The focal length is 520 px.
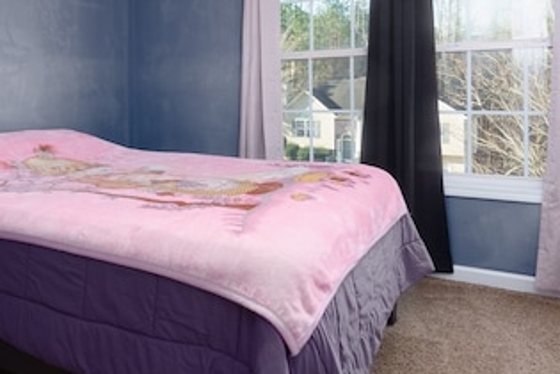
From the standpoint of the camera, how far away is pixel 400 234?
2.48m

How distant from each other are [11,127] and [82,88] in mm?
687

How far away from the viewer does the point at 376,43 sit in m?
3.24

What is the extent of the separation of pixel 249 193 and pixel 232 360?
776 mm

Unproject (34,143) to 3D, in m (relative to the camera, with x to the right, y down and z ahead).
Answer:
(-1.37, -0.24, 2.67)

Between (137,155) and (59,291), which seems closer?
(59,291)

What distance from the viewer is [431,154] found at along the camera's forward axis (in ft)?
10.7

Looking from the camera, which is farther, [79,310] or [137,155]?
[137,155]

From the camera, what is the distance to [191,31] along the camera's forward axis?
3.74 m

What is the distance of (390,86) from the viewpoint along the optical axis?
10.7 feet

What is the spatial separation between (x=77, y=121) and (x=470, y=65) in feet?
8.36

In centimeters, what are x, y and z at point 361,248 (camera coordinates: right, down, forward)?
(25, 19, 181)

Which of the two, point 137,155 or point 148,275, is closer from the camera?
point 148,275

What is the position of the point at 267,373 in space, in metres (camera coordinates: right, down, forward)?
(-0.04, 0.41, 1.22)

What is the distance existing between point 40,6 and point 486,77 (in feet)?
9.22

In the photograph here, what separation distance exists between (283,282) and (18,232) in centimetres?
88

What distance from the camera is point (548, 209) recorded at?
3.14 m

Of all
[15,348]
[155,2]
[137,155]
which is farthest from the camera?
[155,2]

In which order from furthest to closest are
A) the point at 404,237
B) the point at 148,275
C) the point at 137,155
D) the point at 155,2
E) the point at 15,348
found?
1. the point at 155,2
2. the point at 137,155
3. the point at 404,237
4. the point at 15,348
5. the point at 148,275

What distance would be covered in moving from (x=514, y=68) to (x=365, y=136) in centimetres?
91

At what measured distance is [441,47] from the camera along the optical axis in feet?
10.9

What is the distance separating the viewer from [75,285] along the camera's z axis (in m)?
1.46

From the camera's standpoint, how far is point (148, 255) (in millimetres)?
1358
